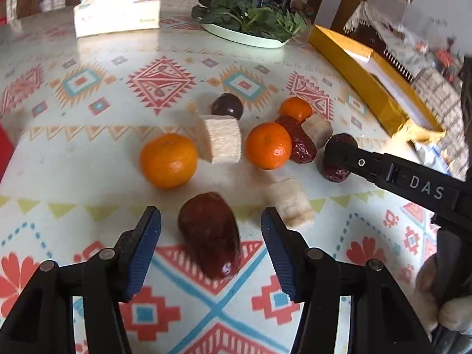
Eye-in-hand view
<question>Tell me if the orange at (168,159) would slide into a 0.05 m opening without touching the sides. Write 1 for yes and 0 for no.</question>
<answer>1</answer>
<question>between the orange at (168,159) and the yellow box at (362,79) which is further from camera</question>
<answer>The yellow box</answer>
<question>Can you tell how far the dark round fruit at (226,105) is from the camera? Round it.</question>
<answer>About 17 cm</answer>
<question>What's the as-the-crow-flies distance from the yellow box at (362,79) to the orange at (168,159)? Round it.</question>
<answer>About 34 cm</answer>
